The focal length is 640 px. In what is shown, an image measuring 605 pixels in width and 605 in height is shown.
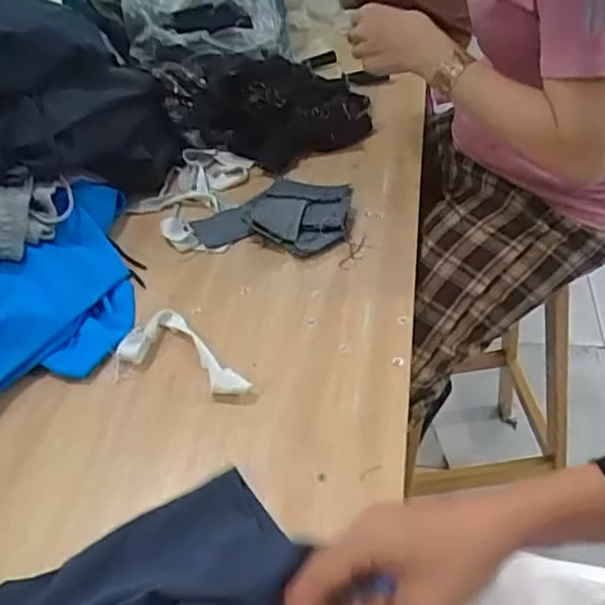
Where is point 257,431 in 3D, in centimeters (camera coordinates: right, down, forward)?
(-4.3, 12.3, 60.9)

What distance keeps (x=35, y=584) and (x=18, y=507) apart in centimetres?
9.2

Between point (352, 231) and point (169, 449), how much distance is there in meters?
0.371

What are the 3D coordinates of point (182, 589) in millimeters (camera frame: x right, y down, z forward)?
(-91, 217, 484)

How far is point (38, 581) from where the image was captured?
50.8cm

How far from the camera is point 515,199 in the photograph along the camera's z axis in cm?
77.7

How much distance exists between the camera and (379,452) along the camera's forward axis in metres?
0.580

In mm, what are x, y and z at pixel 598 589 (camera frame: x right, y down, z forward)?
(238, 231, 515)

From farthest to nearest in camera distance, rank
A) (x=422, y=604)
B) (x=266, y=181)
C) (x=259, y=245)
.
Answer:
(x=266, y=181), (x=259, y=245), (x=422, y=604)

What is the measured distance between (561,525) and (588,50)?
423mm

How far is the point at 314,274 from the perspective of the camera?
30.42 inches

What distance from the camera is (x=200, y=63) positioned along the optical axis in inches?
35.49

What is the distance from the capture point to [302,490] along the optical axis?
558 millimetres

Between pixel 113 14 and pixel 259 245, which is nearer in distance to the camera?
pixel 259 245

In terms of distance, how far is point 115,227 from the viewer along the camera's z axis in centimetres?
89.4

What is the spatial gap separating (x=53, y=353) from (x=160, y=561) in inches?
11.36

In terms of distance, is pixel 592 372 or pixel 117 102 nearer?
pixel 117 102

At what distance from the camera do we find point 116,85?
0.911 meters

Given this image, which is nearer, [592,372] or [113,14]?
[113,14]

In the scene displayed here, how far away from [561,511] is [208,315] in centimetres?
44.8

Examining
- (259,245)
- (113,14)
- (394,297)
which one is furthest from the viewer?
(113,14)

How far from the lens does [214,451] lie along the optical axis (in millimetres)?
592

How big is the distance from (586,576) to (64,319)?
1.881 ft
